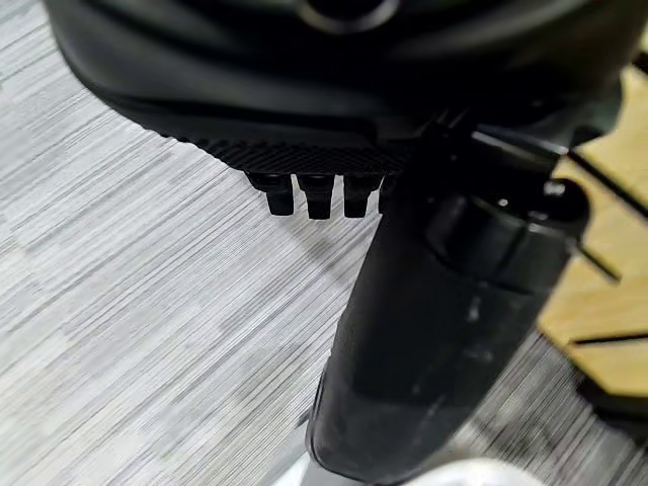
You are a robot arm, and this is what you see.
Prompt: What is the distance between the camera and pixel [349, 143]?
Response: Around 0.066 m.

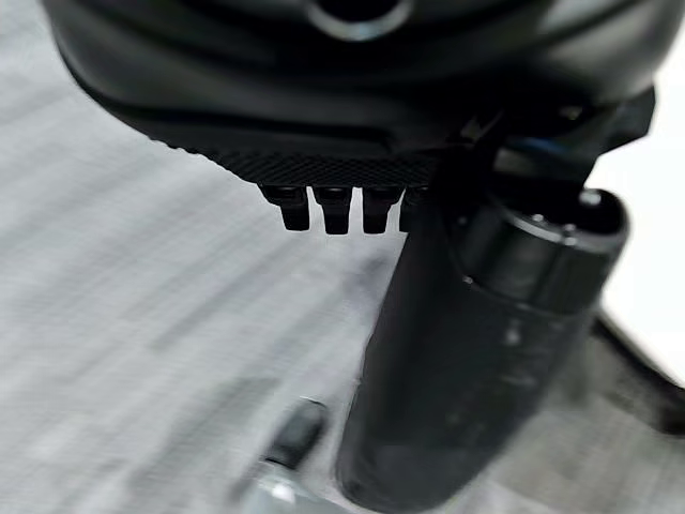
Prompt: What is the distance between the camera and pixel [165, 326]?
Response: Around 0.547 m.

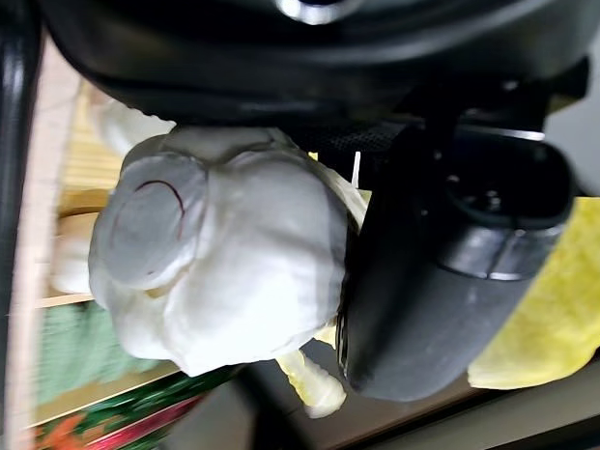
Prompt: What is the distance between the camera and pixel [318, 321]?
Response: Around 0.061 m.

